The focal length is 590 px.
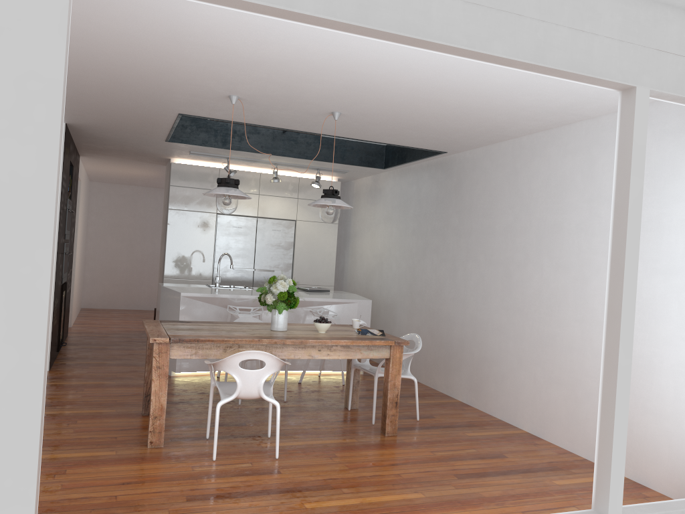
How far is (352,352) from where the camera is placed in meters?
4.43

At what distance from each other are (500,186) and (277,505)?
354 centimetres

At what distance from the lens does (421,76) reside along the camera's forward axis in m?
3.73

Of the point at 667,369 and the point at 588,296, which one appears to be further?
the point at 588,296

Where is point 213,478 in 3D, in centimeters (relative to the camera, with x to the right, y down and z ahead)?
(-75, 129, 347)

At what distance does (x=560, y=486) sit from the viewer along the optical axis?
3.72 m

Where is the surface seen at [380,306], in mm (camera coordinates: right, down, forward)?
(501, 649, 7730)

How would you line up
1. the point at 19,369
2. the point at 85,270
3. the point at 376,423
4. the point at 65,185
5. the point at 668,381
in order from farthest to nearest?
the point at 85,270, the point at 65,185, the point at 376,423, the point at 668,381, the point at 19,369

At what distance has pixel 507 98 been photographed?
409 centimetres

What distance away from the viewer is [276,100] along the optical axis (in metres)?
4.54

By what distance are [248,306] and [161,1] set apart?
3.94 m

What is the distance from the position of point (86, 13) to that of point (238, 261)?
5.29m

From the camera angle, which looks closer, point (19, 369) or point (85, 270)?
point (19, 369)

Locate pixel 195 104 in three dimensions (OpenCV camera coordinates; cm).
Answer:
(-120, -125, 486)

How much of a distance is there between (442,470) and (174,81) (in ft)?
10.6

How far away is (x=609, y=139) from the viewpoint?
4284 mm

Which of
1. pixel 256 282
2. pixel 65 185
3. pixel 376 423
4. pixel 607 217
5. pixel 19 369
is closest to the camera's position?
pixel 19 369

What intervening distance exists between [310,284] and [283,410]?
11.8 ft

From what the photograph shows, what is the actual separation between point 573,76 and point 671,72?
2.30 ft

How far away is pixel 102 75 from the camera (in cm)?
419

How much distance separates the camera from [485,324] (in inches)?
218

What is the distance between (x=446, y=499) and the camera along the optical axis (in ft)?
11.1
